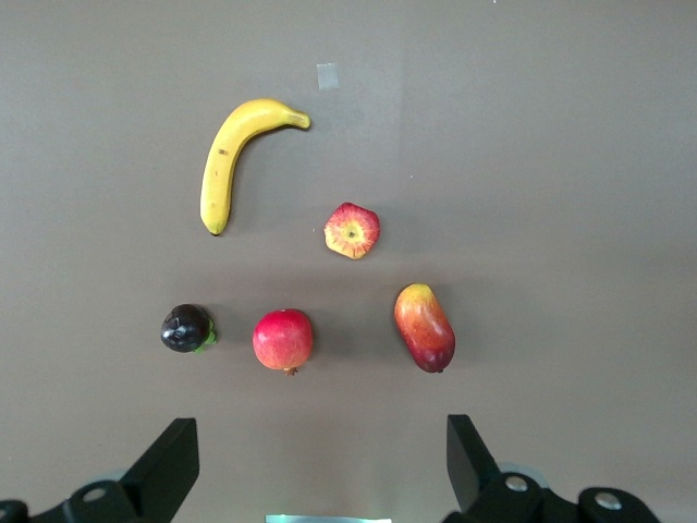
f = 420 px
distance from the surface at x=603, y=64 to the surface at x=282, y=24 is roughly 39.1 cm
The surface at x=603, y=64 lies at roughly 50.6 cm from the camera.
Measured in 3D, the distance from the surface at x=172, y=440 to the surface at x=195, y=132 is 48.0 cm.
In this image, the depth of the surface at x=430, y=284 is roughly 56.7 cm.
